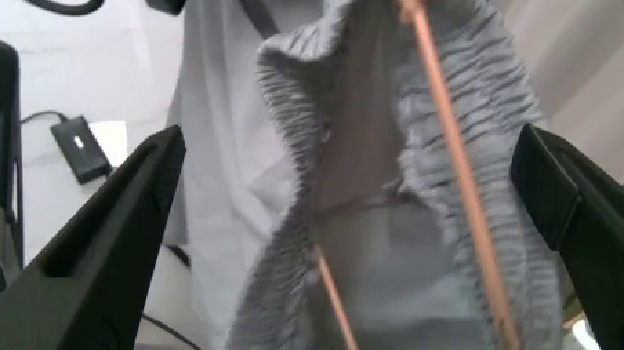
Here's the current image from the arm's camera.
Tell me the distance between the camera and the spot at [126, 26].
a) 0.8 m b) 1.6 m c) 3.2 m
b)

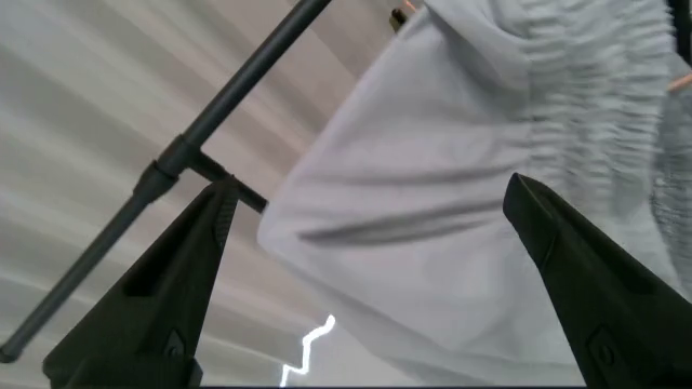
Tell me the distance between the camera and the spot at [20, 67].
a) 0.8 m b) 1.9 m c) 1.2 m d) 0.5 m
a)

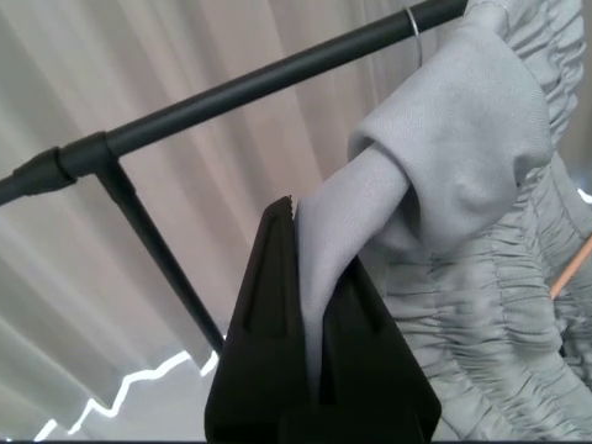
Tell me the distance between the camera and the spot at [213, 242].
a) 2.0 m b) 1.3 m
b)

